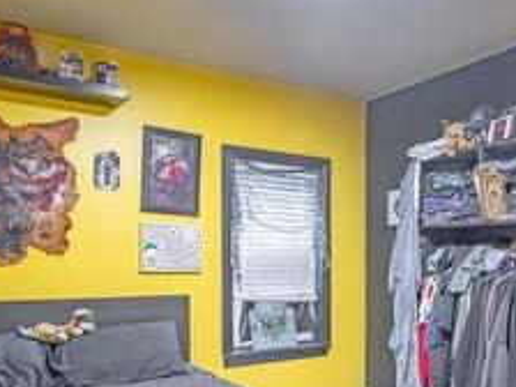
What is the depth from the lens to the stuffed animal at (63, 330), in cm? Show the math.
Opposite edges: (17, 335), (93, 312)
True span across the view ≈ 40.3 cm
Span in the image = √((93 - 17)² + (335 - 312)²) = 79 px
Focal length ≈ 540 px
Depth = focal length × true span / span in the image = 540 × 40.3 / 79 = 275.5 cm
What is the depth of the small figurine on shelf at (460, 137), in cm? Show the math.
Opposite edges: (441, 136), (475, 136)
True span across the view ≈ 20.1 cm
Span in the image = 475 - 441 = 34 px
Depth = focal length × true span / span in the image = 540 × 20.1 / 34 = 319.2 cm
